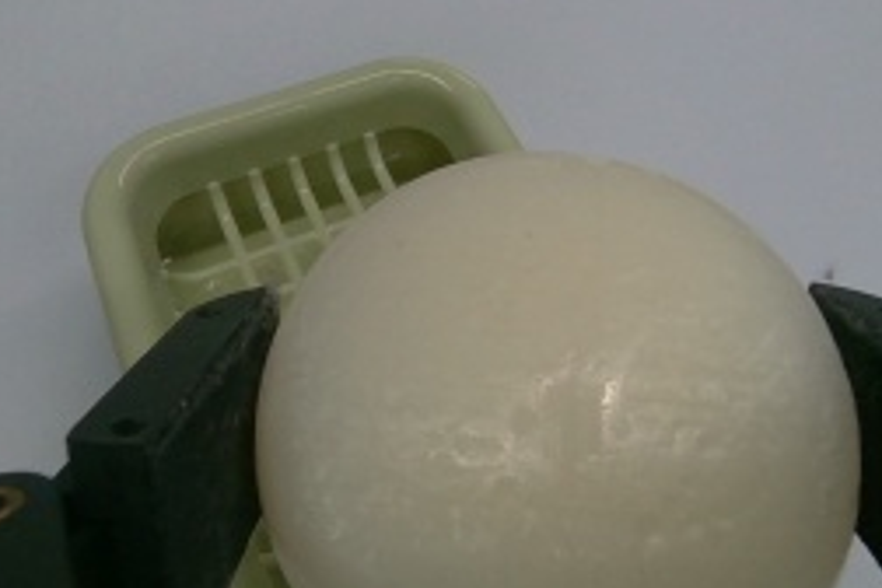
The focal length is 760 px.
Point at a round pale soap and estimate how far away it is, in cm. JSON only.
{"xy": [558, 432], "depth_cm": 6.9}
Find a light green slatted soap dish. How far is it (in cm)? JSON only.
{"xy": [222, 197], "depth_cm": 15.8}
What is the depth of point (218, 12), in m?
0.21
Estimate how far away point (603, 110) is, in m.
0.20
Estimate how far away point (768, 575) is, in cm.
7.0
